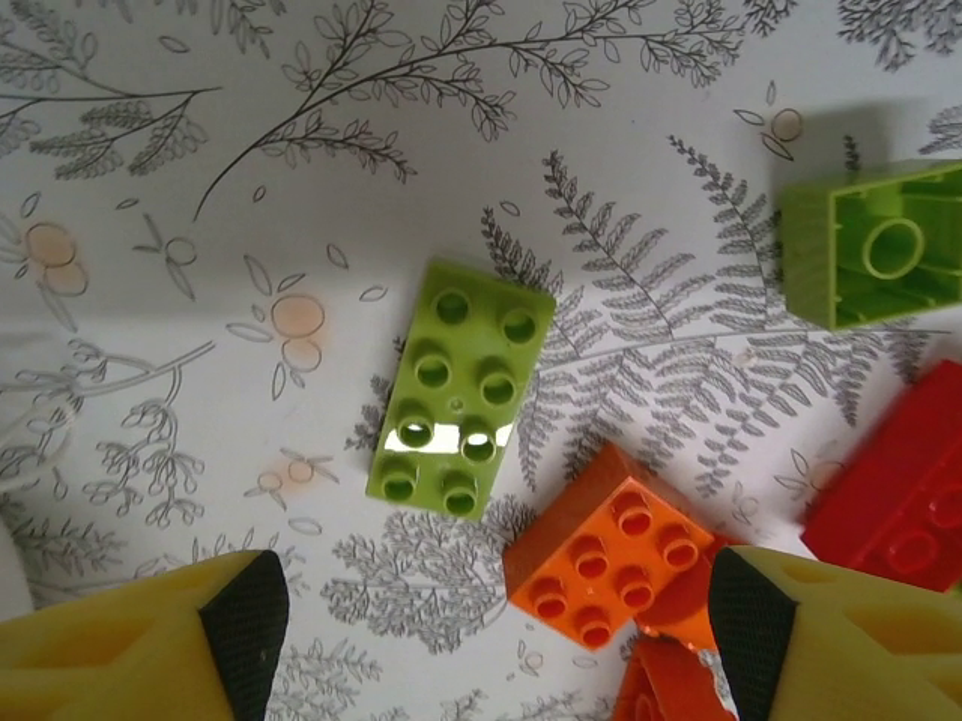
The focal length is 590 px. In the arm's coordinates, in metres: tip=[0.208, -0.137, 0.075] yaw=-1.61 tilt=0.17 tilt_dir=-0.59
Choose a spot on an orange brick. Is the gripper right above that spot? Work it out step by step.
Orange brick: at (592, 564)
Where the gripper would land: (475, 434)
Gap right in the image ≈ 0.028 m
Gap up in the image ≈ -0.034 m
Image right, in the arm's axes = (cos(yaw), sin(yaw)) = (cos(-1.61), sin(-1.61)) = (-0.039, -0.999)
Image up, in the arm's axes = (-sin(yaw), cos(yaw)) = (0.999, -0.039)
Move = gap right × image right + gap up × image up = 0.028 × (-0.039, -0.999) + (-0.034) × (0.999, -0.039) = (-0.035, -0.027) m
Target = tip + move = (0.208, -0.137) + (-0.035, -0.027) = (0.173, -0.164) m
Length of the move = √((-0.035)² + (-0.027)²) = 0.044 m
Lined up (within 0.02 m)? 0.044 ≥ 0.02, so no
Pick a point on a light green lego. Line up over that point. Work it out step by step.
Light green lego: at (869, 239)
Where the gripper would land: (475, 434)
Gap right in the image ≈ 0.085 m
Gap up in the image ≈ 0.047 m
Image right, in the arm's axes = (cos(yaw), sin(yaw)) = (cos(-1.61), sin(-1.61)) = (-0.039, -0.999)
Image up, in the arm's axes = (-sin(yaw), cos(yaw)) = (0.999, -0.039)
Move = gap right × image right + gap up × image up = 0.085 × (-0.039, -0.999) + 0.047 × (0.999, -0.039) = (0.044, -0.087) m
Target = tip + move = (0.208, -0.137) + (0.044, -0.087) = (0.252, -0.224) m
Length of the move = √(0.044² + (-0.087)²) = 0.097 m
Lined up before the move (within 0.02 m)? 0.097 ≥ 0.02, so no
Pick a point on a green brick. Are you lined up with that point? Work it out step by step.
Green brick: at (478, 329)
Where the gripper would land: (475, 434)
Gap right in the image ≈ 0.001 m
Gap up in the image ≈ 0.027 m
Image right, in the arm's axes = (cos(yaw), sin(yaw)) = (cos(-1.61), sin(-1.61)) = (-0.039, -0.999)
Image up, in the arm's axes = (-sin(yaw), cos(yaw)) = (0.999, -0.039)
Move = gap right × image right + gap up × image up = 0.001 × (-0.039, -0.999) + 0.027 × (0.999, -0.039) = (0.027, -0.002) m
Target = tip + move = (0.208, -0.137) + (0.027, -0.002) = (0.235, -0.139) m
Length of the move = √(0.027² + (-0.002)²) = 0.027 m
Lined up (within 0.02 m)? 0.027 ≥ 0.02, so no
